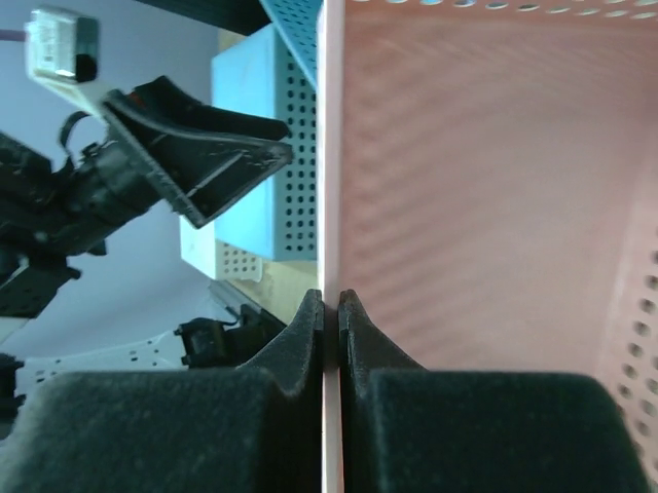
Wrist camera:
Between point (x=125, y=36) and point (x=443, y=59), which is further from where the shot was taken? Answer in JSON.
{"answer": "point (x=125, y=36)"}
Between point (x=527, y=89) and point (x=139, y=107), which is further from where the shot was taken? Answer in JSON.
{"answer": "point (x=139, y=107)"}
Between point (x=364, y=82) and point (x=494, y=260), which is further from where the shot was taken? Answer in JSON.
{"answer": "point (x=494, y=260)"}
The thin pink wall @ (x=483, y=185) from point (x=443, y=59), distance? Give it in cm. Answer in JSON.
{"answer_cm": 6.8}
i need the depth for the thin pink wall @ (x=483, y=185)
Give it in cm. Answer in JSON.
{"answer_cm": 21.7}
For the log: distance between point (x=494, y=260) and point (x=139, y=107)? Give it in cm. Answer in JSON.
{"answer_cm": 23.8}
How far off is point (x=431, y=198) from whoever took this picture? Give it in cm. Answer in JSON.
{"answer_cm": 21.3}
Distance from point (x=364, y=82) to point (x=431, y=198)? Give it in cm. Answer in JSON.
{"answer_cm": 6.8}
